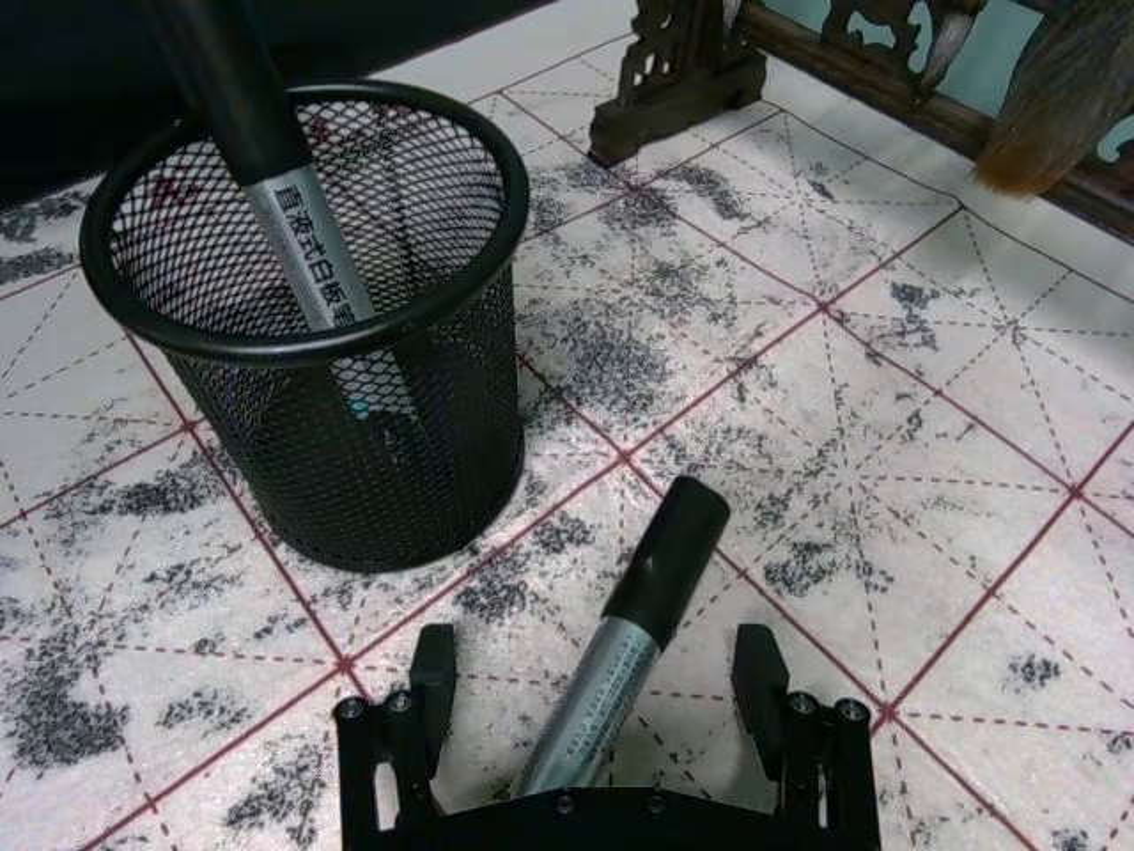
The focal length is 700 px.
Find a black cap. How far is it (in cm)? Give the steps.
Position in the image: (651, 594)
Endpoints: (638, 543), (701, 576)
Span in pixels = √((701 − 638)² + (576 − 543)²) = 71 px
Physical span ≈ 1.9 cm
Distance = focal length × physical span / span in pixels = 700 × 1.9 / 71 = 18.7 cm
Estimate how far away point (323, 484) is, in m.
0.16
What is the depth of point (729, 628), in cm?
19.1
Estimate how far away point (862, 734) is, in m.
0.13
